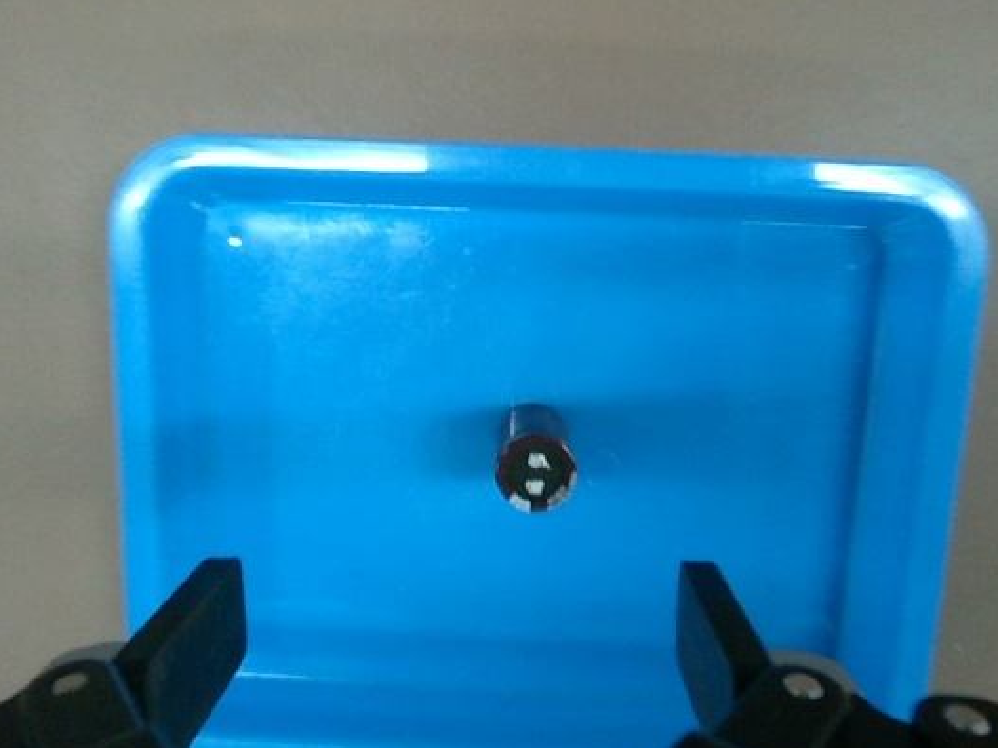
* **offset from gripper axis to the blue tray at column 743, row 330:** right by 10.9 cm / up by 4.7 cm
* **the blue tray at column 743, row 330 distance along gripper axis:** 14.9 cm
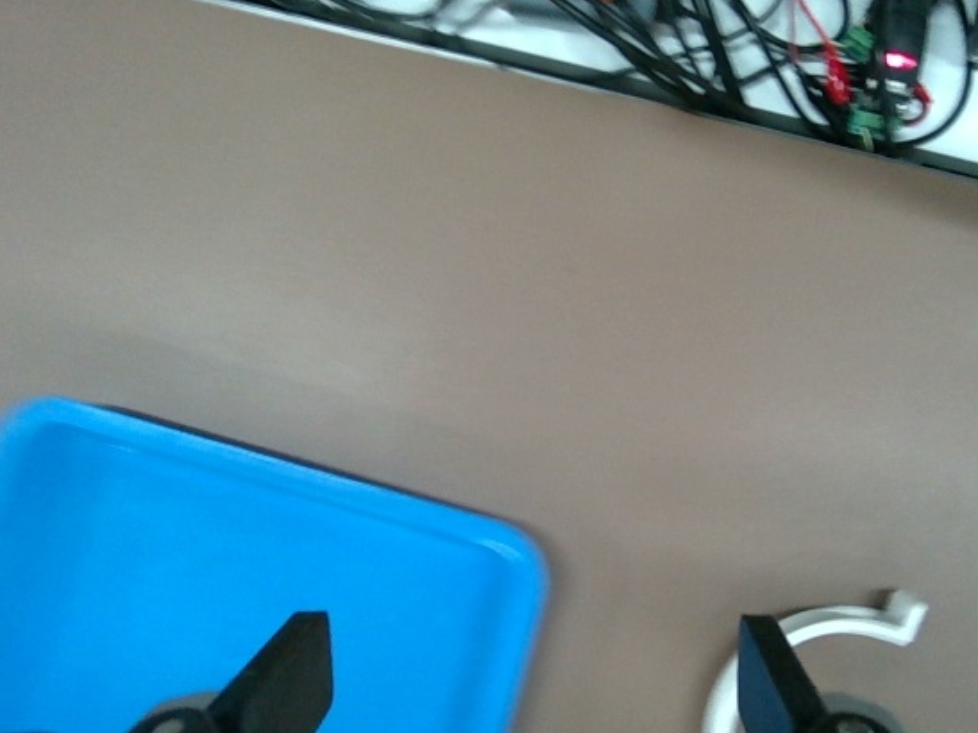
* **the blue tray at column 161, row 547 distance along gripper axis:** 25.3 cm
